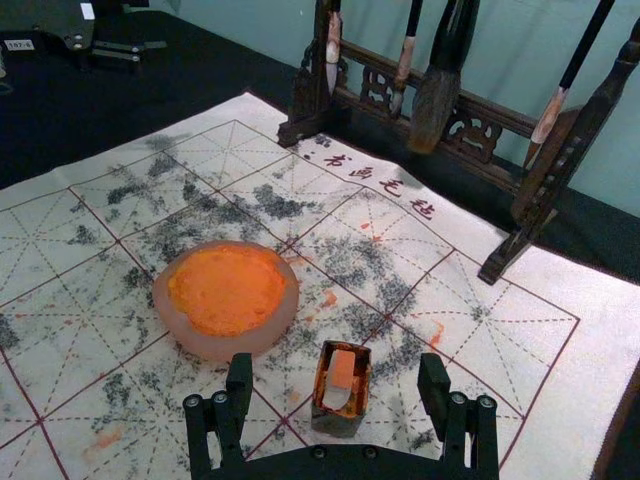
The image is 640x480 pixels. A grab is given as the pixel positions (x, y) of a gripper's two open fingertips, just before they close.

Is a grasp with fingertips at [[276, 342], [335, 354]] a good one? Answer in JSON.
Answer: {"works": false, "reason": "finger_hits_object"}

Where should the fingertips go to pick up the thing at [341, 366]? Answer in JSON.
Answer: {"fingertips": [[309, 368], [371, 379]]}

